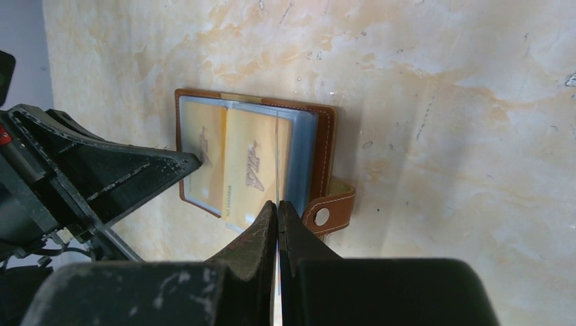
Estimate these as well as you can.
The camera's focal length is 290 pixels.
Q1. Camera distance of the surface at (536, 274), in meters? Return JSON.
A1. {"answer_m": 0.123}

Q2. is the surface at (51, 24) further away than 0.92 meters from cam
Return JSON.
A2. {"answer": false}

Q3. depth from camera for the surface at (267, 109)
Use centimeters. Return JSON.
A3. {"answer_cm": 18.4}

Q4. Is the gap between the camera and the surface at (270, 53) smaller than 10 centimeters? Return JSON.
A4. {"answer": false}

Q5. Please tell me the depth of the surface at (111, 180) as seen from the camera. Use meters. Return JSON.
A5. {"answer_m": 0.218}

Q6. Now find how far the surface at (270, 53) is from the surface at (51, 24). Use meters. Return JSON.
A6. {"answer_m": 0.464}

